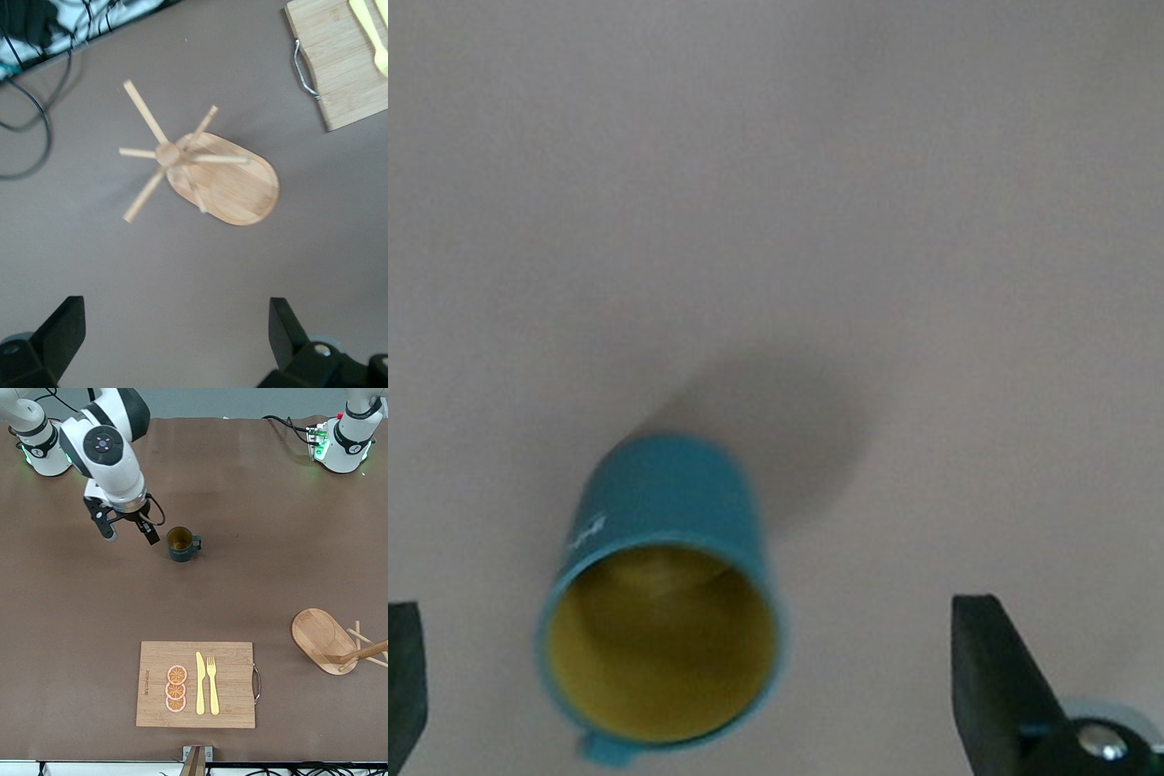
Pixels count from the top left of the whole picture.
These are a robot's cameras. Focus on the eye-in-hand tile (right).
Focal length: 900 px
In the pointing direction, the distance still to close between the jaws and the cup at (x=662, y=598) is 0.203 meters.
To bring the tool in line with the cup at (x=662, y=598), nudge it left.
